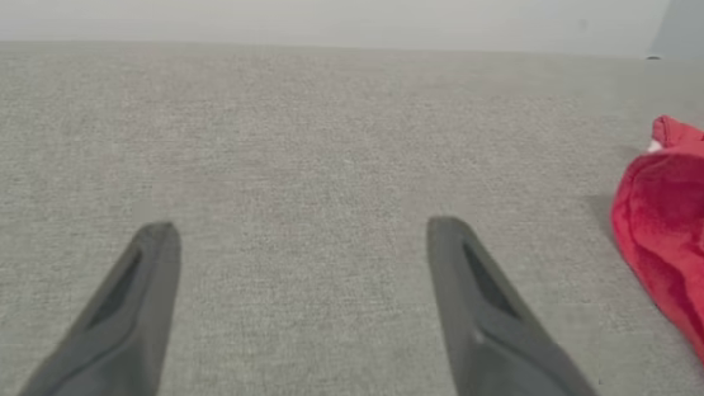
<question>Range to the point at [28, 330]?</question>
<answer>8.2 inches</answer>
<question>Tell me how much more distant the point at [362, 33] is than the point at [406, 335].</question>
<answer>16.9 inches</answer>
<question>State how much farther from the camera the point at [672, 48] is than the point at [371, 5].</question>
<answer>5.1 inches</answer>
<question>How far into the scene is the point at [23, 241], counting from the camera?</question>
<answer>9.3 inches</answer>
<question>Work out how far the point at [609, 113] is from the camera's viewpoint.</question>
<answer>14.7 inches</answer>
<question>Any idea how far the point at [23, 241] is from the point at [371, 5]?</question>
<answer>18.9 inches</answer>
